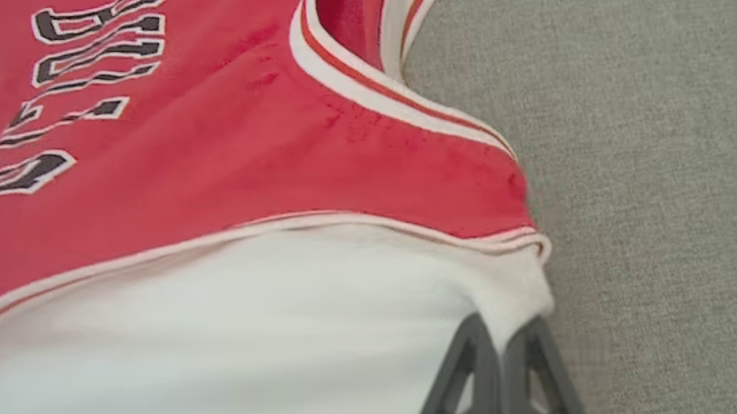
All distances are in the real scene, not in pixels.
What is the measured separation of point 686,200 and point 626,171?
24mm

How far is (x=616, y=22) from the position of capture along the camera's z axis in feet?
0.891

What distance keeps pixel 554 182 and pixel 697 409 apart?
95 mm

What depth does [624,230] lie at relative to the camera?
0.219 meters

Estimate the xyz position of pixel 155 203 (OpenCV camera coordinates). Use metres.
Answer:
(-0.069, 0.000, 0.246)

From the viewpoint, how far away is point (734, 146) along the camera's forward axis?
0.744 feet

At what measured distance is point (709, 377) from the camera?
18.7cm

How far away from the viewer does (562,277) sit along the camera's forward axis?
21.5 cm

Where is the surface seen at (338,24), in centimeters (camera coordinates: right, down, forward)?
(-1.0, -7.3, 29.0)

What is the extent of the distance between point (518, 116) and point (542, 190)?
0.035 metres

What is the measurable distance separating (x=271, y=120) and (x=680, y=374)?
169mm

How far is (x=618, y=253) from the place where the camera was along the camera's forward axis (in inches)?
8.46

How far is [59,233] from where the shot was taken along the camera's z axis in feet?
0.830

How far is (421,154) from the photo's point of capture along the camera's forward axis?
0.226 meters

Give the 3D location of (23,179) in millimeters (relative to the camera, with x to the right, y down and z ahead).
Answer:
(-126, -8, 283)

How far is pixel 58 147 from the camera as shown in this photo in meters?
0.290

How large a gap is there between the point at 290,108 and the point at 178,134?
42 millimetres

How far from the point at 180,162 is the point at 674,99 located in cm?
18.4
